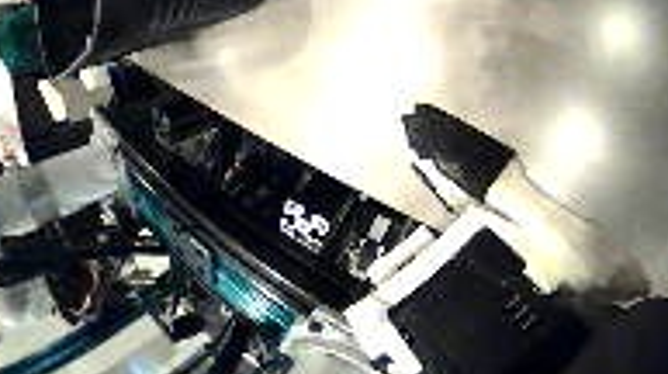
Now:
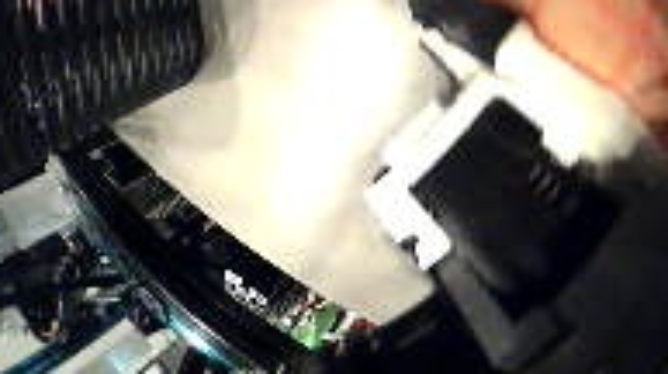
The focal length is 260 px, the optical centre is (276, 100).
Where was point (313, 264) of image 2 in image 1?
[379, 161]
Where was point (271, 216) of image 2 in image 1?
[338, 114]
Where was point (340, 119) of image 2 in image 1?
out of view
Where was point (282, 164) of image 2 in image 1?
[349, 53]
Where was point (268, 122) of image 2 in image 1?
[336, 17]
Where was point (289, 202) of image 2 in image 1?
[356, 92]
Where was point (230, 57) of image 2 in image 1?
out of view
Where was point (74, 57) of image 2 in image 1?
out of view
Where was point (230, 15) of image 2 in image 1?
out of view
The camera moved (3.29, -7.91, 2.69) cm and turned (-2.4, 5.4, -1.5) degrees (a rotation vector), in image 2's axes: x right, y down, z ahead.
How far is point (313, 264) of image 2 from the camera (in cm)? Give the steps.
In image 1: (379, 161)
Lens distortion: too large to triangulate
Estimated depth ≈ 16.9 cm
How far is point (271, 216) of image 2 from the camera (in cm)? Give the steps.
In image 1: (338, 114)
Lens distortion: small
Without the rotation = (338, 114) rotated by (2.4, -5.4, 1.5) degrees = (312, 104)
Disparity in y = 104 − 216 = -112 px
Pixels from centre = 104 − 100 = 4 px
Depth = (focal length × move down − pixels from centre × move ahead) / disparity = (260 × (-7.91) − 4 × 2.69) / (-112) = (-2056.6 − 10.76) / (-112) = -2067.36 / (-112) = 18.5 cm
